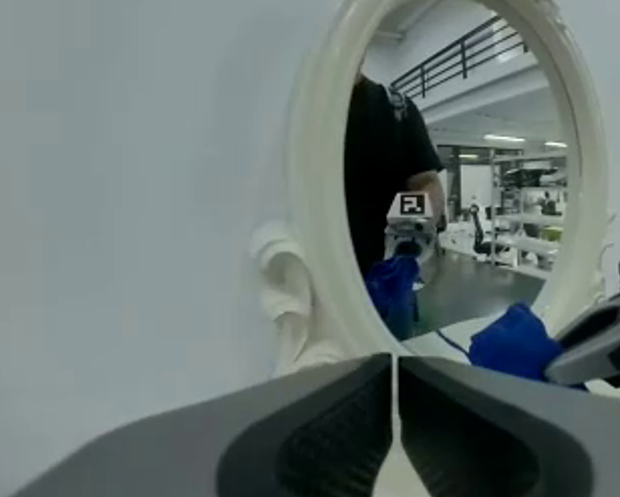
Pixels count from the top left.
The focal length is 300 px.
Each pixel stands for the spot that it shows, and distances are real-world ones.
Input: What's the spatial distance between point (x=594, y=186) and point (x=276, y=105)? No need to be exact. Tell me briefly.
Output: Somewhere around 0.55 metres.
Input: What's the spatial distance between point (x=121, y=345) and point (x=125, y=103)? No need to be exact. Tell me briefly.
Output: Somewhere around 0.26 metres.
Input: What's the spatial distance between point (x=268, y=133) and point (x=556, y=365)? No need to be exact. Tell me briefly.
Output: Somewhere around 0.36 metres.
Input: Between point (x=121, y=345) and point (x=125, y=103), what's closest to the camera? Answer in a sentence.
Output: That would be point (x=125, y=103).
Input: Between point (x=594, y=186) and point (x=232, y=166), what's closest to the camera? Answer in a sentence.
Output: Point (x=232, y=166) sits closer.
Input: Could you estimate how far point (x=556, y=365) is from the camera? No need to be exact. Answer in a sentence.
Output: Its depth is about 0.20 metres.
